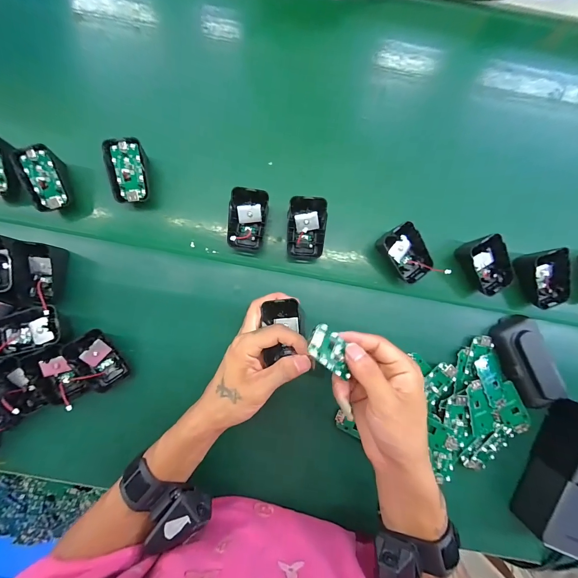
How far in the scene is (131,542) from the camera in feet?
0.91

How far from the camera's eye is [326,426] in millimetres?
352

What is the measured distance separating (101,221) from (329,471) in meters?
0.42

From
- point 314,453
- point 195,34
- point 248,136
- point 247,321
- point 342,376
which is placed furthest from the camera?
point 248,136

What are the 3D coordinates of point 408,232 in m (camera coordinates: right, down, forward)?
(0.141, -0.065, 0.346)

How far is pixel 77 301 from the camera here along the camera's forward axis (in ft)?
1.16

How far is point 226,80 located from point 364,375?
48.9 centimetres

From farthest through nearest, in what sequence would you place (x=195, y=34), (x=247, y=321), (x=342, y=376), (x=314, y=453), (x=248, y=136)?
(x=248, y=136)
(x=195, y=34)
(x=314, y=453)
(x=247, y=321)
(x=342, y=376)

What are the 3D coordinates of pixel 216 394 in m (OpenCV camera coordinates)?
(-0.068, 0.100, 0.274)

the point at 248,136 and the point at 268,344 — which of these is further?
the point at 248,136

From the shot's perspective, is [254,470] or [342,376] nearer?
[342,376]

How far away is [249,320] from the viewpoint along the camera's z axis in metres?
0.31

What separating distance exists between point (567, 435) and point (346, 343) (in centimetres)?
29.5

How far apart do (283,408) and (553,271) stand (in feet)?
1.21

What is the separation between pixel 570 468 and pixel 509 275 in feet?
0.71

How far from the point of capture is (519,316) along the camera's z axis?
1.180ft

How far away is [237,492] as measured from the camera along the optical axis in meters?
0.33

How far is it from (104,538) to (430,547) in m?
0.30

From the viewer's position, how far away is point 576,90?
1.311 feet

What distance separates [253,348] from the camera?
27.5 cm

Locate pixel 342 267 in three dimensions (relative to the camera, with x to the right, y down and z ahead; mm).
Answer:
(68, -26, 369)

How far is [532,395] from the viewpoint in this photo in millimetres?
348
